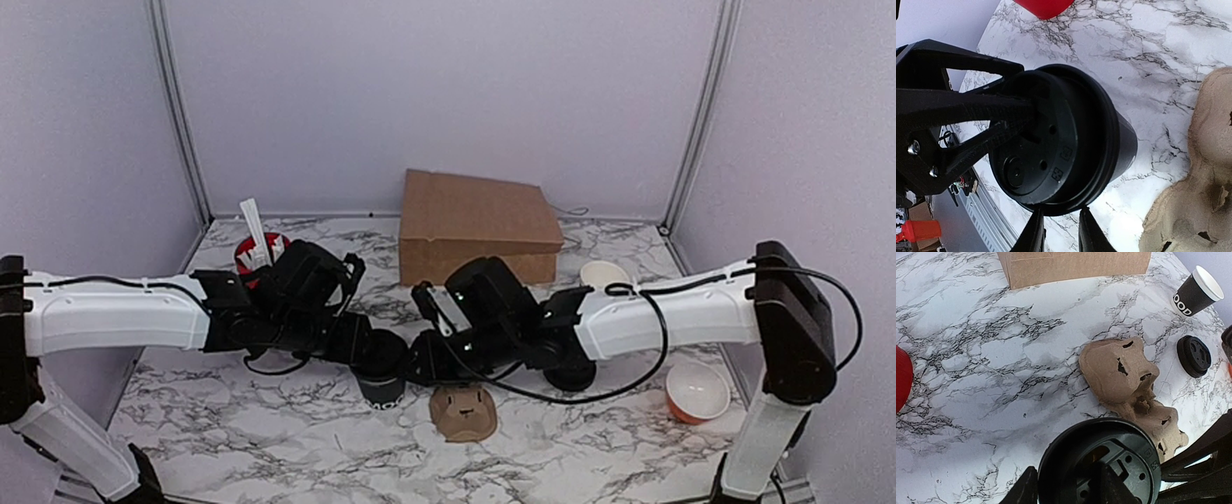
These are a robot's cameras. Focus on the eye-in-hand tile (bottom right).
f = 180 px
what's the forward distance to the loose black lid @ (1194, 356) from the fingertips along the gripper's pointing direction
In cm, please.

20.5 centimeters

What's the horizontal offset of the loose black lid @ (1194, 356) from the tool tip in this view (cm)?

Right 23.5 centimeters

